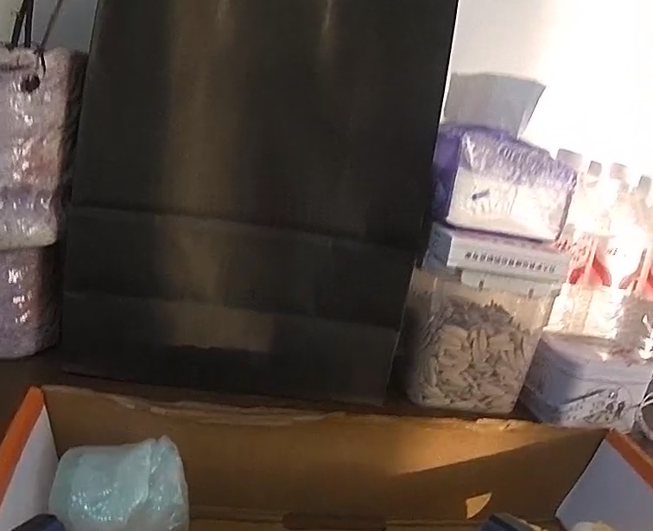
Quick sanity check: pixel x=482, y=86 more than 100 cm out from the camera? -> No
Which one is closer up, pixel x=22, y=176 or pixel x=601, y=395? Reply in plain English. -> Pixel x=22, y=176 is the nearer one.
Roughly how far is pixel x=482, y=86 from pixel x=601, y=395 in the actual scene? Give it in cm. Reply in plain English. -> Looks like 27.0 cm.
